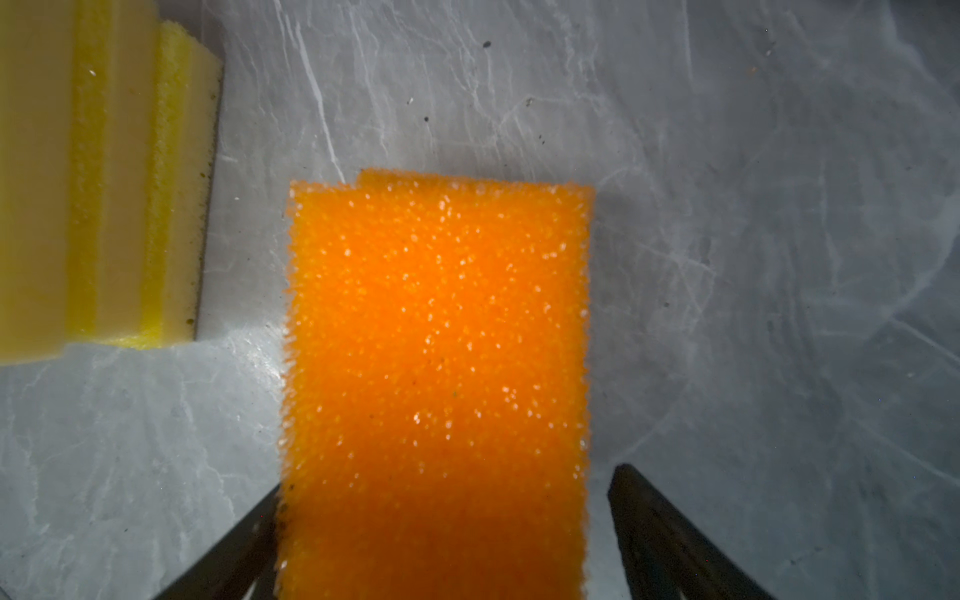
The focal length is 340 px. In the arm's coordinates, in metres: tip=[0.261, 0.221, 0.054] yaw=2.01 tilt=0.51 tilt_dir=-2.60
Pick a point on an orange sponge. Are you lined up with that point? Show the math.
Orange sponge: pixel (388, 351)
Going straight down, the gripper lands at: (478, 430)
Gap right in the image ~ -0.019 m
Gap up in the image ~ 0.038 m
Image right, in the arm's axes = (cos(yaw), sin(yaw)) = (cos(2.01), sin(2.01)) = (-0.425, 0.905)
Image up, in the arm's axes = (-sin(yaw), cos(yaw)) = (-0.905, -0.425)
Move = gap right * image right + gap up * image up = -0.019 * (-0.425, 0.905) + 0.038 * (-0.905, -0.425) = (-0.026, -0.033) m
Goal = tip + move = (0.261, 0.221) + (-0.026, -0.033) = (0.235, 0.188) m
Distance to move = sqrt((-0.026)**2 + (-0.033)**2) = 0.042 m
Lined up (within 0.02 m)? 0.042 >= 0.02, so no
